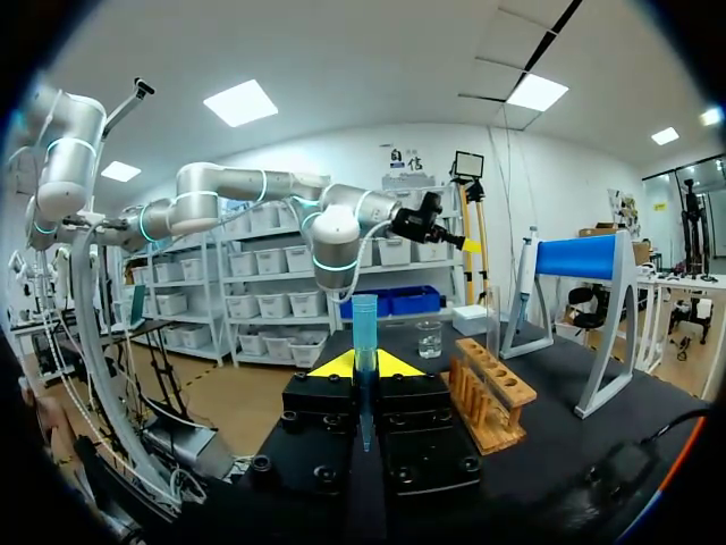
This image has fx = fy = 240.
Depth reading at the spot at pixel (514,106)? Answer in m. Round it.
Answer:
1.9 meters.
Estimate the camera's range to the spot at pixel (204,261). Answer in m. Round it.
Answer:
2.1 meters.
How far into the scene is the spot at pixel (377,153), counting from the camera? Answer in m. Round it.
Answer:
2.5 meters.
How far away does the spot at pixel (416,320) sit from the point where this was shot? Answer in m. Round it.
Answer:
2.3 meters.
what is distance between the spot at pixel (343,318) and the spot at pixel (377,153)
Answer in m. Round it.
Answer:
1.8 meters.
